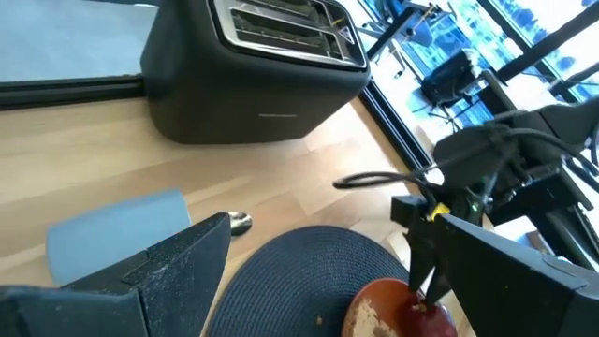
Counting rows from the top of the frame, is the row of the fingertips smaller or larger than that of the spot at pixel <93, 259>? The row number is smaller for the fingertips.
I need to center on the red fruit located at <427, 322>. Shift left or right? The red fruit located at <427, 322>? right.
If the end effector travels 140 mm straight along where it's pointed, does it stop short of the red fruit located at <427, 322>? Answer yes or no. Yes
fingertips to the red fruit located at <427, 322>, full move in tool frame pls The gripper should go 153 mm right, 264 mm down and 206 mm forward.
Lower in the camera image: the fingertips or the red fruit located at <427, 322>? In the camera image, the red fruit located at <427, 322> appears lower than the fingertips.
